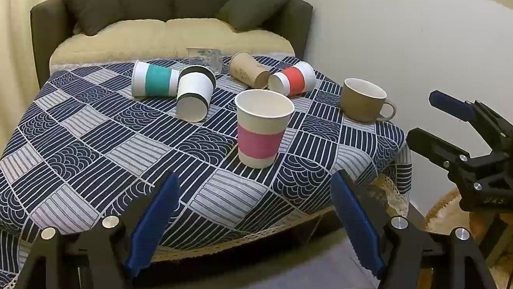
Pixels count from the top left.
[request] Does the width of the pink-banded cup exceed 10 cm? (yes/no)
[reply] No.
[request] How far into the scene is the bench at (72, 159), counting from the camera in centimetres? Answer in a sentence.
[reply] The bench is at a depth of 27.4 cm.
